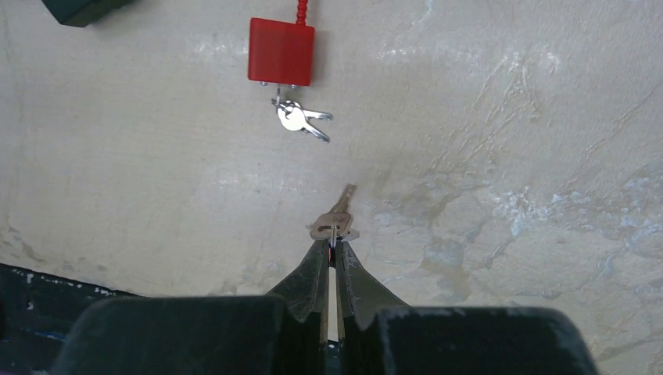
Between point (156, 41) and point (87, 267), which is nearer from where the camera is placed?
point (156, 41)

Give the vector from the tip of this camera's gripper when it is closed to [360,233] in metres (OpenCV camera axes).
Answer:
(0.017, 0.001, 0.073)

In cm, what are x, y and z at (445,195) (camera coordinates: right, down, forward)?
(6.4, 0.2, 20.2)

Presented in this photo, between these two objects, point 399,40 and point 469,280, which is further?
point 469,280

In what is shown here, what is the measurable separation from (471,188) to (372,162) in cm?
5.9

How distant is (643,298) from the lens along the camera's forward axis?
0.196 metres

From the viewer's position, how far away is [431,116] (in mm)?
190

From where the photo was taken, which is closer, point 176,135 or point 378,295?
point 378,295

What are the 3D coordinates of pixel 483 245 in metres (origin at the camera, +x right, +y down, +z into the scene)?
(0.089, 0.033, 0.207)

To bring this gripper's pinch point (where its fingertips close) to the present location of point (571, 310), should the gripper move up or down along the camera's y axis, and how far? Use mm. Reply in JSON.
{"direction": "down", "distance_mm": 47}

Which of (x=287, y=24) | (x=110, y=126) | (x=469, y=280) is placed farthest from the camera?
(x=110, y=126)

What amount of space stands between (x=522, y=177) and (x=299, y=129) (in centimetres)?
13.2

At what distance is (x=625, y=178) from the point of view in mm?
179

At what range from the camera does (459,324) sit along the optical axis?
0.105 feet

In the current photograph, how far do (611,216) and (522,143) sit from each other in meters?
0.065

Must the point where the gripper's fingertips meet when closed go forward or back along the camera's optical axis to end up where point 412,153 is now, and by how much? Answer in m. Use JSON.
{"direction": "forward", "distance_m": 0.050}

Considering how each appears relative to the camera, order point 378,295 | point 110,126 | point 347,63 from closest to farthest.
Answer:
point 378,295, point 347,63, point 110,126

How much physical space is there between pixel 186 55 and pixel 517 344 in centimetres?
23.1

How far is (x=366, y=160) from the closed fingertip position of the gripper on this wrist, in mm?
75

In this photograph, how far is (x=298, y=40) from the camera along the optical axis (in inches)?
6.86

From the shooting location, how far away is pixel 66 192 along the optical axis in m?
0.263

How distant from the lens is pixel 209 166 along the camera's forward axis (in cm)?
22.9

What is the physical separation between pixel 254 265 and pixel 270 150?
87 millimetres

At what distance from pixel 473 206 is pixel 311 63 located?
12.4cm

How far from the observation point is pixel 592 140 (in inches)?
6.95

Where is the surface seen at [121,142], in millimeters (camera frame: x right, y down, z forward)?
(-153, -35, 238)

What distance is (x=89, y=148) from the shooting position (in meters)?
0.246
